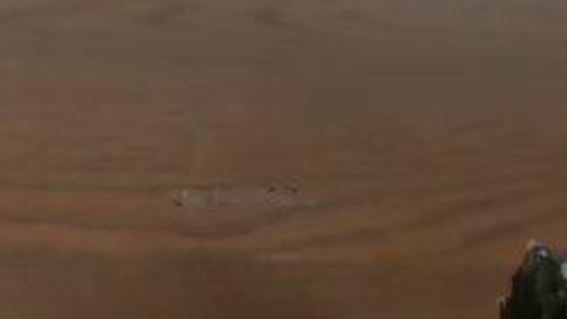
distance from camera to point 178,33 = 50.6 cm
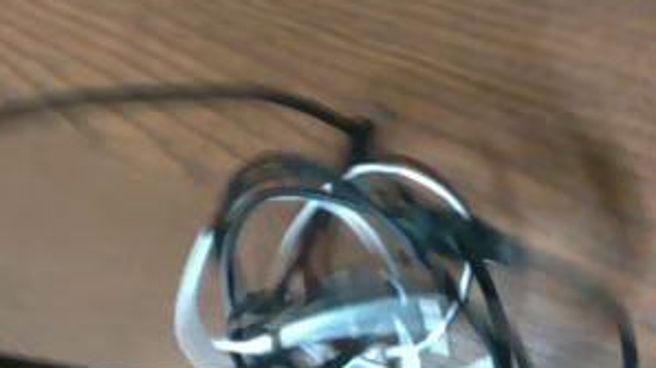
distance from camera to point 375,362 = 30.8 cm
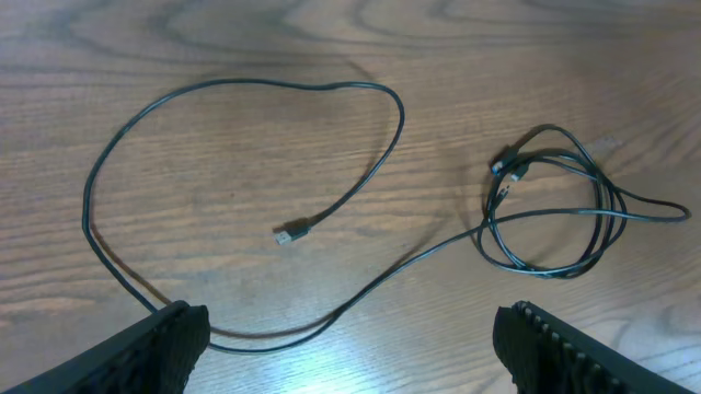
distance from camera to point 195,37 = 35.4 cm
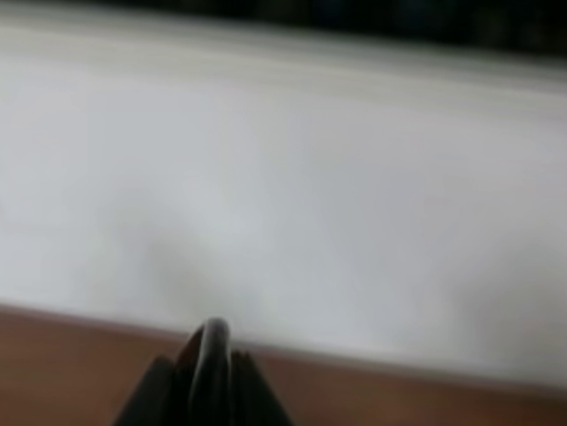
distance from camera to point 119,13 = 50.3 cm
